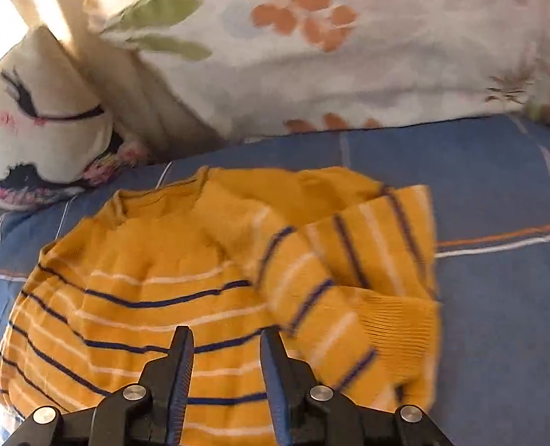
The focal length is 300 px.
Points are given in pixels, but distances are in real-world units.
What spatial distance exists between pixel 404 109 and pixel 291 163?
5.11 inches

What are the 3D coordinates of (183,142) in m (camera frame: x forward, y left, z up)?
(0.376, 0.117, 0.108)

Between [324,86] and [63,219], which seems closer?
[324,86]

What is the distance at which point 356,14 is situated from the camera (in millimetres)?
182

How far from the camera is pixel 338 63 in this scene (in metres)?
0.223

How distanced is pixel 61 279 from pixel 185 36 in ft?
0.966

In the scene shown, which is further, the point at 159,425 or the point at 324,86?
the point at 324,86

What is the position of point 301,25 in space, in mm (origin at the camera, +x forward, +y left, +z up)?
(196, -27, 152)

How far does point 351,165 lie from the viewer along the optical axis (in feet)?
0.920

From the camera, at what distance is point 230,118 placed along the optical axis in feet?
0.999

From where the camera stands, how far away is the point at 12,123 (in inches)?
8.66

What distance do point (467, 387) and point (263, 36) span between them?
0.953ft

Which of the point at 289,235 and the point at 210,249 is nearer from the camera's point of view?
the point at 289,235

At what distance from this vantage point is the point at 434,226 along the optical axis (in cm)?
22.2

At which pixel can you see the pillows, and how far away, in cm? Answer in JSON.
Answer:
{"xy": [327, 41], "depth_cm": 20.5}

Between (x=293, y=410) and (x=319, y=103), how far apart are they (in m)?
0.261

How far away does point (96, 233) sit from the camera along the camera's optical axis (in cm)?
30.6

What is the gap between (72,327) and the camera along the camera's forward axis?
0.233m
